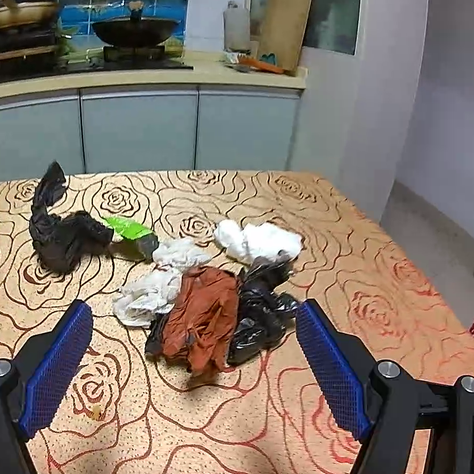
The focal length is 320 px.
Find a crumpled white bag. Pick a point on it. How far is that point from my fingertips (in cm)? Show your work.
Where the fingertips would meet: pixel (191, 306), depth ≈ 13.1 cm
Crumpled white bag: pixel (257, 242), depth ≈ 29.9 cm
Forward = object depth - fingertip depth = 29.9 - 13.1 = 16.8 cm
Right of the fingertips ≈ 6.3 cm
Down from the fingertips ≈ -1.7 cm
Distance = √(forward² + right² + down²) = √(16.8² + 6.3² + (-1.7)²) = 18.0 cm
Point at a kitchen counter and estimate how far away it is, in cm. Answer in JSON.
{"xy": [136, 79], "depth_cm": 85.6}
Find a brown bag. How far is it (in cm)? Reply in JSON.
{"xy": [205, 325], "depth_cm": 19.9}
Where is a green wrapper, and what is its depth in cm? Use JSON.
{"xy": [130, 232], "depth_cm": 29.5}
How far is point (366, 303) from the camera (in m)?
0.273
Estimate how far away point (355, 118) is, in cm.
81.7
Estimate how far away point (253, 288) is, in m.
0.234
